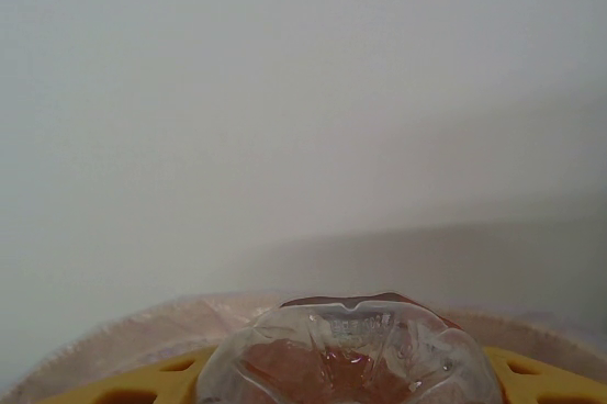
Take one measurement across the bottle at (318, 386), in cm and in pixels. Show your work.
Physical size ≈ 5.2 cm
Endpoints: (197, 386), (498, 386)
Size in the image = 498 - 197 = 301 px
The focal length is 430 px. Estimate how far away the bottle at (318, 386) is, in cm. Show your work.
Distance = focal length × physical size / size in the image = 430 × 5.2 / 301 = 7.4 cm
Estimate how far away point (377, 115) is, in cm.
29.8
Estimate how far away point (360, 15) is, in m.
0.260
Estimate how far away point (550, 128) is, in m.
0.291
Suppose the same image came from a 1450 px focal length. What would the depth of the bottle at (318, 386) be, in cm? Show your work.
Distance = focal length × physical size / size in the image = 1450 × 5.2 / 301 = 25.0 cm
